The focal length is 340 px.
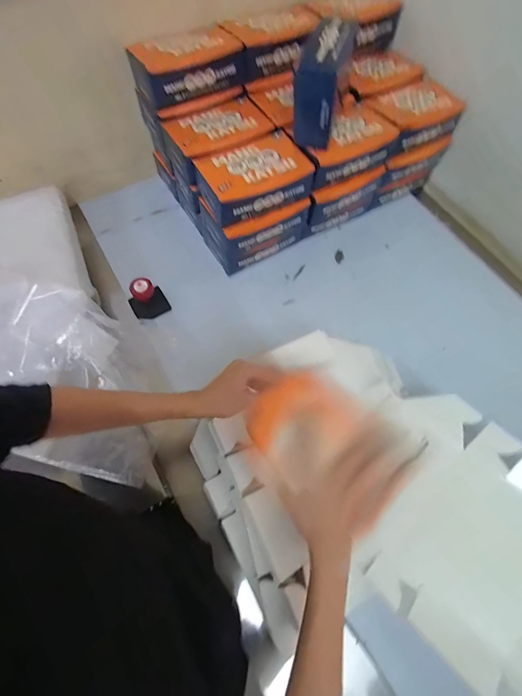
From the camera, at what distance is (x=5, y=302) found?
0.532m

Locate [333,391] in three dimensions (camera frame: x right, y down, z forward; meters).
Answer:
(0.114, 0.068, 0.539)

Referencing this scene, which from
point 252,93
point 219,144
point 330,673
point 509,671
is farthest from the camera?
point 252,93

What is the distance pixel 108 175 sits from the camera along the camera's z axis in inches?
29.85

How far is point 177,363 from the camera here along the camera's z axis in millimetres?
626

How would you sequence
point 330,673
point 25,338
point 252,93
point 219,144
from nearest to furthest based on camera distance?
point 330,673, point 25,338, point 219,144, point 252,93

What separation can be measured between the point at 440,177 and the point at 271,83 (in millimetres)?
557

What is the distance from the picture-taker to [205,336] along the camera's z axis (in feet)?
2.151

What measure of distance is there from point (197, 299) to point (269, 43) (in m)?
0.473

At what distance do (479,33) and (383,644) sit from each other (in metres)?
1.318

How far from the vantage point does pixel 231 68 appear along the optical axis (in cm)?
59.2

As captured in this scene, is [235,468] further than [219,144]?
No

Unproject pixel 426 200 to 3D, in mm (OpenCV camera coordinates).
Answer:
(395, -353, 816)

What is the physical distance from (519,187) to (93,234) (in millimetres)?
1036

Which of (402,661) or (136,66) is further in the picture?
(402,661)

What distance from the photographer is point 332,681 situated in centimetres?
30.0

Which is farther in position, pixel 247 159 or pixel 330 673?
pixel 247 159

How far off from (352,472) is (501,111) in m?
0.942

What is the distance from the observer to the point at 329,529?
38.6 cm

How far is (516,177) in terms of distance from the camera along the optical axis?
0.859m

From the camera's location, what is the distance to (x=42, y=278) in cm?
62.1

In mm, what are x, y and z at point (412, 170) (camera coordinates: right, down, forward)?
(320, -373, 718)

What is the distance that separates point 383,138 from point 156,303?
0.499 m
